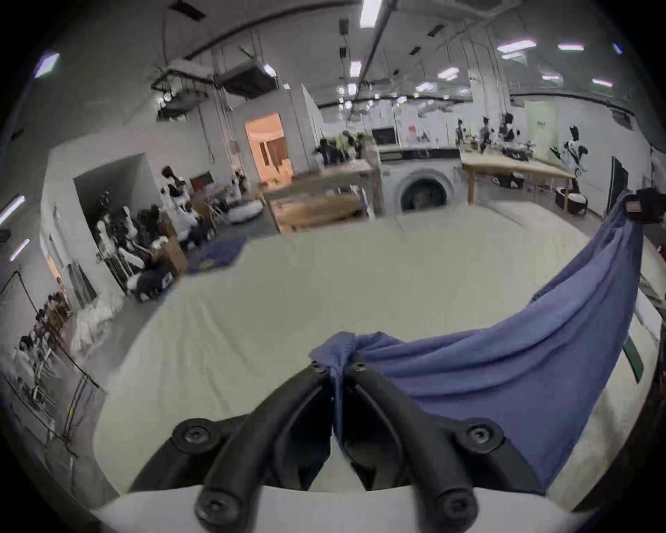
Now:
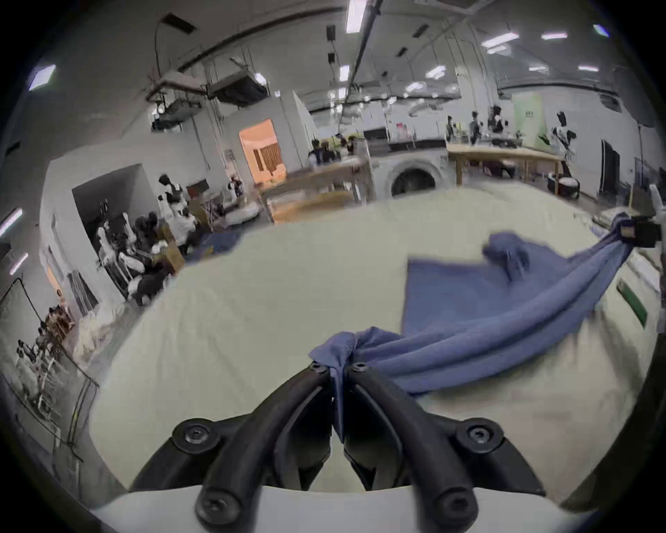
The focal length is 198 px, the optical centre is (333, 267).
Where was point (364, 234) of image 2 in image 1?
[373, 259]
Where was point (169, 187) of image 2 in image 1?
[171, 180]
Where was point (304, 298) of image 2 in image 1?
[309, 338]
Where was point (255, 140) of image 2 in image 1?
[261, 133]
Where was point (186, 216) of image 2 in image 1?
[189, 210]
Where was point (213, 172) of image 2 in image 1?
[217, 165]
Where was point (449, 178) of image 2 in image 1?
[460, 192]
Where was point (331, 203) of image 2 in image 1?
[337, 207]
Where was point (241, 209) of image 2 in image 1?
[245, 206]
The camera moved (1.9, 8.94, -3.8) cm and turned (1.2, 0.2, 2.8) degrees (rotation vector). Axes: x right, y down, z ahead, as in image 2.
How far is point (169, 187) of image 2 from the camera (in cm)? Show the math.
Match in image 1: (171, 180)
Lens distortion: too large to triangulate
Depth ≈ 242.1 cm
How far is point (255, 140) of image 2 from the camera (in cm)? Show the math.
Match in image 1: (261, 133)
Lens distortion: too large to triangulate
Depth ≈ 496.7 cm
